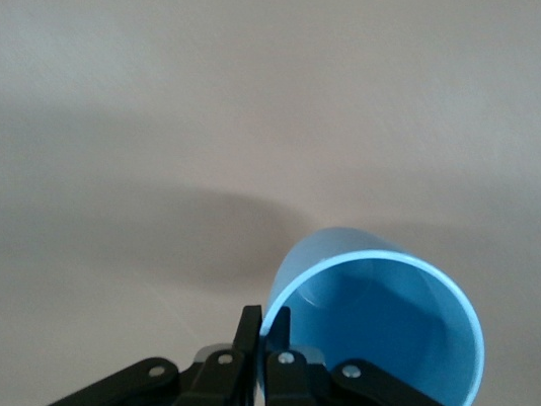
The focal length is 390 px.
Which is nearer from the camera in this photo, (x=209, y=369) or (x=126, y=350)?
(x=209, y=369)

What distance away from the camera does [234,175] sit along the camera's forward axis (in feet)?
0.927

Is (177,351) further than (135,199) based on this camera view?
Yes

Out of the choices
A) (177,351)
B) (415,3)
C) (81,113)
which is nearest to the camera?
(415,3)

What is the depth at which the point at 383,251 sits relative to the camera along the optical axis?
14.2 cm

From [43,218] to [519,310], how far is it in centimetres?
36.6

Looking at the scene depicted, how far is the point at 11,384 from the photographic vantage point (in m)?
0.319

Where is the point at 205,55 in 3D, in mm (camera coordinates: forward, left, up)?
(267, 44, 101)

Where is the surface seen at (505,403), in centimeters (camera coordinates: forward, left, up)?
(31.1, -19.1, -16.4)

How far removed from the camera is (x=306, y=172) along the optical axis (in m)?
0.281

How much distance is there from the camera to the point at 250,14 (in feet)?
0.858

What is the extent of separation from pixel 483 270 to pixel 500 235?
0.030 metres

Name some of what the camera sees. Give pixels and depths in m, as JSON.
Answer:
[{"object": "cup", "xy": [388, 329], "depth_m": 0.196}]

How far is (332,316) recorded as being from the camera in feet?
0.768

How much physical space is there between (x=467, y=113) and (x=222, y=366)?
24.3cm

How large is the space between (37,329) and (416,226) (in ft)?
0.978

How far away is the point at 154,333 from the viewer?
1.009 ft

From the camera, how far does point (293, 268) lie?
0.510 ft
